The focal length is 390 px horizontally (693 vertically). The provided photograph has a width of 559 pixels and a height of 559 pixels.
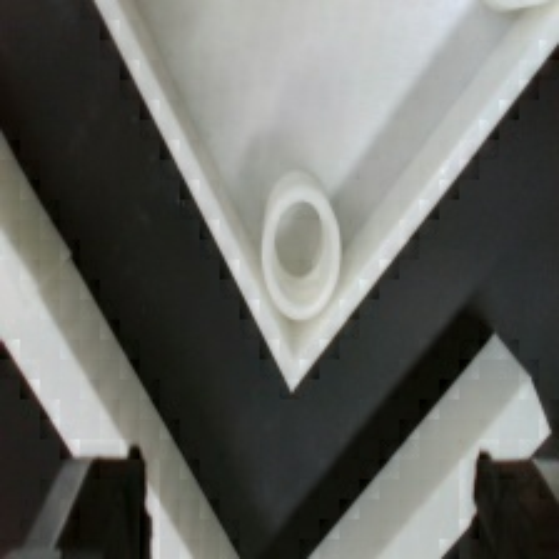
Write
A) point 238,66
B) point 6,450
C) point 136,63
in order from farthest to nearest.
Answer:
point 6,450, point 238,66, point 136,63

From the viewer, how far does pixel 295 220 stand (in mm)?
187

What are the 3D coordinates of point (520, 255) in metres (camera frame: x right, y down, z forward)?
(0.119, -0.005, 0.199)

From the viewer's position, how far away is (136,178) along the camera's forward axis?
0.608ft

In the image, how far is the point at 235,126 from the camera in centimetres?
18.1

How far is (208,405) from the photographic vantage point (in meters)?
0.206

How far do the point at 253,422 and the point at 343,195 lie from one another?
0.082 meters

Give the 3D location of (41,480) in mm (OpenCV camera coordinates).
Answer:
(-126, 60, 205)

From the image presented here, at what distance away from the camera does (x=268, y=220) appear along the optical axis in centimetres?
16.3

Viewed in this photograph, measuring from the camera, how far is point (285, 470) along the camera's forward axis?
0.214m

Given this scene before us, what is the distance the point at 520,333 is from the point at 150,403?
19.2 cm

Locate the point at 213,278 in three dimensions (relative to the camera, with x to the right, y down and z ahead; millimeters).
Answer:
(-35, 1, 195)

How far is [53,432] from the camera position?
0.202 meters

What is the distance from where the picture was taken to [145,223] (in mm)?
189

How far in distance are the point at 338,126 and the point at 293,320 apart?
0.055 m

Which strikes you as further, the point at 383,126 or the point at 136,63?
the point at 383,126

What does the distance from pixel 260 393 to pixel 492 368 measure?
4.59 inches

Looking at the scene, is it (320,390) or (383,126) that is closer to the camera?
(383,126)

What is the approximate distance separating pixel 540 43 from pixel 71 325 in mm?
203

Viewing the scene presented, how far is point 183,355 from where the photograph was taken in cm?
20.1

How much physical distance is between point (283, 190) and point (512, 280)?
0.123 metres

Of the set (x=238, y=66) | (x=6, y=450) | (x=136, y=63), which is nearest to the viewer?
(x=136, y=63)
